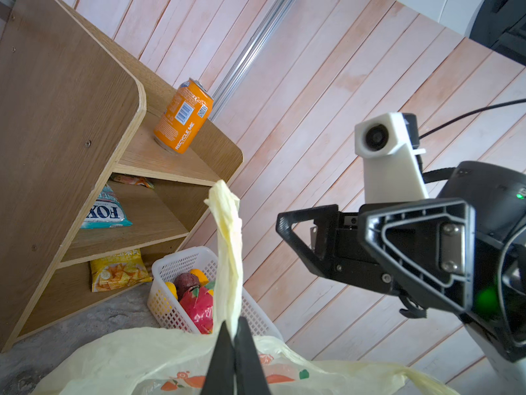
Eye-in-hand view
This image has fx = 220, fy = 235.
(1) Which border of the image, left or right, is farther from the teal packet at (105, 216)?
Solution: Right.
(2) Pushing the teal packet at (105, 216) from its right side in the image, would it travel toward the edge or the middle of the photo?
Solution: The edge.
